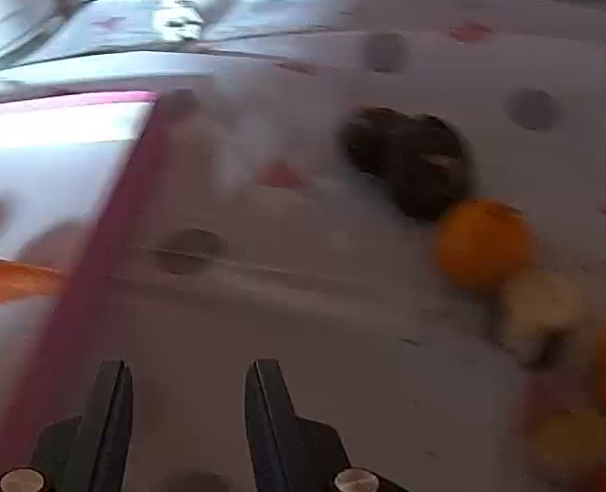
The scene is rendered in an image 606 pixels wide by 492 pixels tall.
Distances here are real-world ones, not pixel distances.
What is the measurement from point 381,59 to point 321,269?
16.5 cm

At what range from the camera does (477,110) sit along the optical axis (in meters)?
0.32

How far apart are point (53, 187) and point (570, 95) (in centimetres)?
31.1

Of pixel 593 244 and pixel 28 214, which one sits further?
pixel 28 214

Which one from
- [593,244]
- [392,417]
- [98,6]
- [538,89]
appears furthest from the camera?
[98,6]

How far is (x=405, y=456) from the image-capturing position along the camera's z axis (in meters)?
0.18

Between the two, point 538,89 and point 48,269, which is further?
point 538,89

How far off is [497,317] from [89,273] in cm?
16.9

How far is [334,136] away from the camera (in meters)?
0.30

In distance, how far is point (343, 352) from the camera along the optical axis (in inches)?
8.42

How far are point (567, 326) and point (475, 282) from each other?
4.4 cm

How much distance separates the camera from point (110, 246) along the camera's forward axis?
242 millimetres

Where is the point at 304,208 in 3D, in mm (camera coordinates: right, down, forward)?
(1, -18, 268)

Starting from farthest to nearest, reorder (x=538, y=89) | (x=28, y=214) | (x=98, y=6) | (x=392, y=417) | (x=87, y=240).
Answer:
(x=98, y=6) → (x=538, y=89) → (x=28, y=214) → (x=87, y=240) → (x=392, y=417)

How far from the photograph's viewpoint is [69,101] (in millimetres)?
306

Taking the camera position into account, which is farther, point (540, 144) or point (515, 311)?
point (540, 144)

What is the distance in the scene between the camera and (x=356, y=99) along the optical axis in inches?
12.70

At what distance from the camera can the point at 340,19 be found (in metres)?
0.39

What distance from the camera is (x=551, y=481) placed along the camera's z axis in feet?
0.57

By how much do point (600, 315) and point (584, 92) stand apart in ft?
0.52

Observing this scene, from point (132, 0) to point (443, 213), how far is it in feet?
1.22

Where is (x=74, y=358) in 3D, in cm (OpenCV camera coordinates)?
(-9.1, 4.7, 21.3)

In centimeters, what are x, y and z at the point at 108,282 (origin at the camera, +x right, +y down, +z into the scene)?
(-8.6, 1.7, 24.1)
